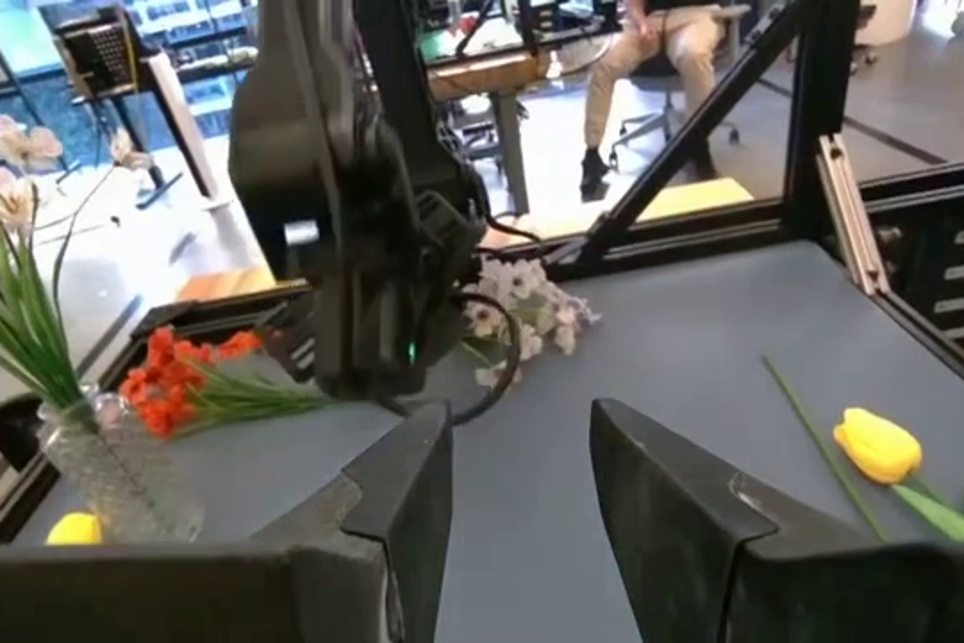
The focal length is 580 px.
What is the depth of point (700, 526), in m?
0.065
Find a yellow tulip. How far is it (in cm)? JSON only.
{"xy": [880, 447], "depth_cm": 34.1}
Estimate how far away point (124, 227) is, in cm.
369.9
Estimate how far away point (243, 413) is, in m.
0.517
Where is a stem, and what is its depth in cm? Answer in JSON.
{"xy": [789, 393], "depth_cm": 42.3}
